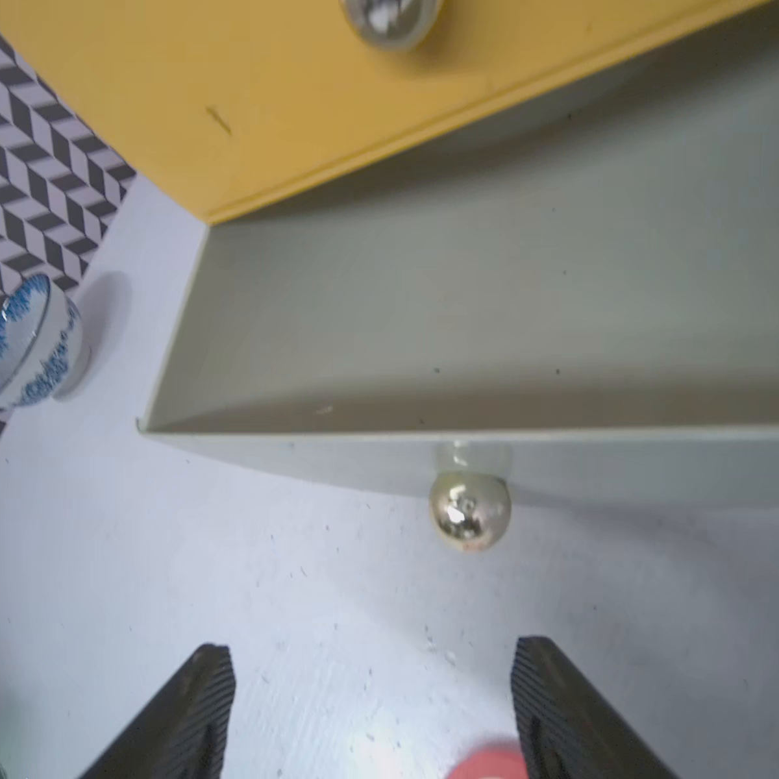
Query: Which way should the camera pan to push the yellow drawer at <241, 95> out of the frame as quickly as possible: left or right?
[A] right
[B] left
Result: [A] right
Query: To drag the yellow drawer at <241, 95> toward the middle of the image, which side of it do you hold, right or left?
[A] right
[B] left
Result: [A] right
